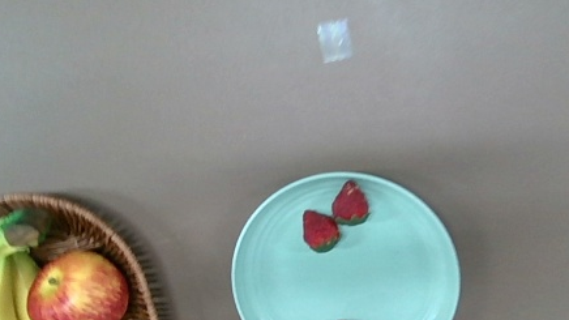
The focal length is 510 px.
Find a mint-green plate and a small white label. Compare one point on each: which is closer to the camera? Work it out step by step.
Mint-green plate: pixel (389, 278), depth ≈ 45.6 cm
Small white label: pixel (334, 37), depth ≈ 41.1 cm
Depths: 41.1 < 45.6
Answer: small white label
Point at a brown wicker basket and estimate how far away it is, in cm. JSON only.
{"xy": [78, 229], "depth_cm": 45.4}
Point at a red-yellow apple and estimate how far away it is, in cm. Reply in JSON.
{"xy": [78, 294], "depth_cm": 40.9}
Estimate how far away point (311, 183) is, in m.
0.423
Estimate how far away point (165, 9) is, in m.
0.415
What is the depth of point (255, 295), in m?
0.460
